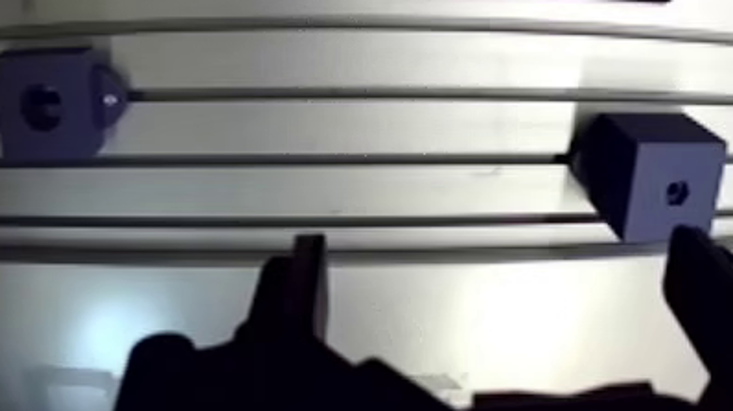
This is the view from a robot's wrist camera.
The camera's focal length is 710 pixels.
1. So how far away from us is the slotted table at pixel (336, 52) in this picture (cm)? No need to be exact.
48
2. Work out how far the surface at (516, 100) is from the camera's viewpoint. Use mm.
504
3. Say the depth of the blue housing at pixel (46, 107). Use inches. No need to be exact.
19
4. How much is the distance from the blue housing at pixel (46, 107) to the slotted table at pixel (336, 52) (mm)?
216
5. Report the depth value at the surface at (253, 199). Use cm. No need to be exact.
52
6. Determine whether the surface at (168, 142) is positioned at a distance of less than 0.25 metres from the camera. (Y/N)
N
